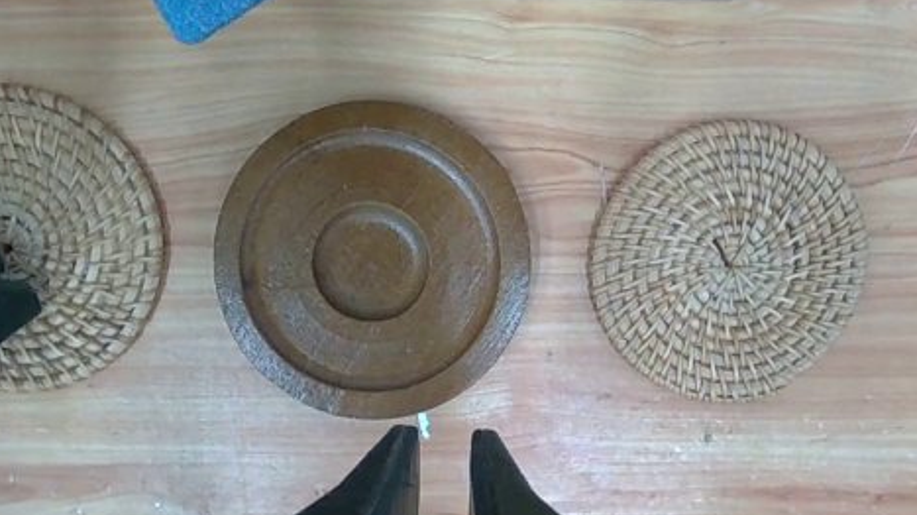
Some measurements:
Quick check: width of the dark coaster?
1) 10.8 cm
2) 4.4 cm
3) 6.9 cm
1
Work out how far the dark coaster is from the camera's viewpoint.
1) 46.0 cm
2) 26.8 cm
2
